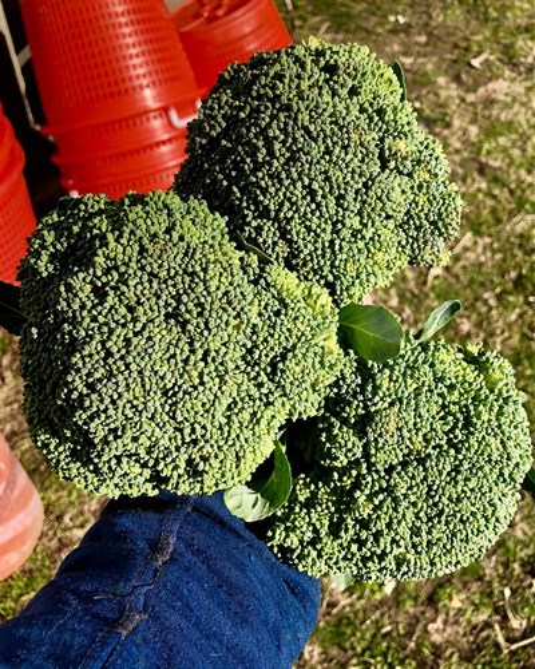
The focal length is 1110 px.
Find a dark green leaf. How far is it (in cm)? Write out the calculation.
Location: (262, 491)
Endpoints: (237, 515), (289, 466)
Size in the image = sqrt((289 - 237)^2 + (515 - 466)^2) = 71 px
Actual size: about 4.0 cm
Distance = focal length * actual size / size in the image = 1110 * 4.0 / 71 = 62.5 cm
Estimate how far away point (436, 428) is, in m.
0.62
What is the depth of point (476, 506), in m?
0.63
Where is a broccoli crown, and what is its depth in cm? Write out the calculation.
Location: (162, 347)
Endpoints: (20, 272), (312, 414)
Size in the image = sqrt((312 - 20)^2 + (414 - 272)^2) = 325 px
Actual size: about 16.4 cm
Distance = focal length * actual size / size in the image = 1110 * 16.4 / 325 = 56.0 cm
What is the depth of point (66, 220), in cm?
58.7
